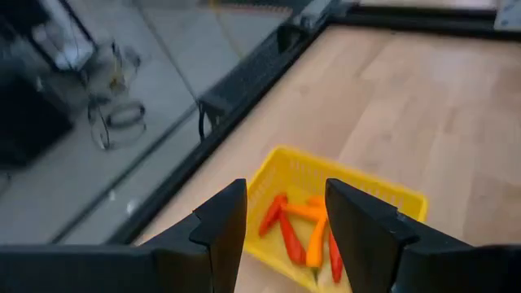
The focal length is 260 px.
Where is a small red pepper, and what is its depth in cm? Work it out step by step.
Pixel: (295, 251)
Endpoints: (279, 218), (302, 264)
Span in pixels = √((302 − 279)² + (264 − 218)²) = 51 px
True span ≈ 5.1 cm
Depth = focal length × true span / span in pixels = 260 × 5.1 / 51 = 26.0 cm
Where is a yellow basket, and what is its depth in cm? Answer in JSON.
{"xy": [294, 173], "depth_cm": 29.5}
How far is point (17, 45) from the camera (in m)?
2.255
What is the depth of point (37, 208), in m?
1.538
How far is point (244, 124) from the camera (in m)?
0.406
